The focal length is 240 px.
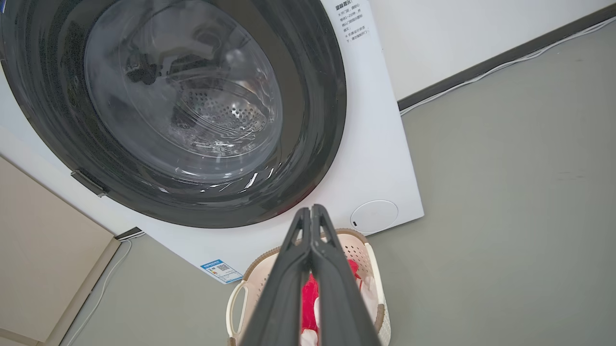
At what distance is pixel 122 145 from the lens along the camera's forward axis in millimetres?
440

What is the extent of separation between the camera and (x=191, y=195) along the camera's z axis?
0.499m

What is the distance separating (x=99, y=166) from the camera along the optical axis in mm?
429

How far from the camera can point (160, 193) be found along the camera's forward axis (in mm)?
488

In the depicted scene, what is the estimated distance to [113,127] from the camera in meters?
0.420

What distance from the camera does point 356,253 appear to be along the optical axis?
0.506 metres

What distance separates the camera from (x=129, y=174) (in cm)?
46.2

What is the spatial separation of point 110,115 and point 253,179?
0.274 metres

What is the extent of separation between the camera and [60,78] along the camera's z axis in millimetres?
339

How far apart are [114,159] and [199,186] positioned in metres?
0.159

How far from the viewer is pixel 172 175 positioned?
0.489 m

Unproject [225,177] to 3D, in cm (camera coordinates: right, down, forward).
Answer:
(-17.1, -3.0, 49.4)

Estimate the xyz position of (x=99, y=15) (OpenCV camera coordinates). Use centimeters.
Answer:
(-28.2, -23.9, 30.3)

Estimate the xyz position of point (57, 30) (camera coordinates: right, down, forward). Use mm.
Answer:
(-341, -220, 298)
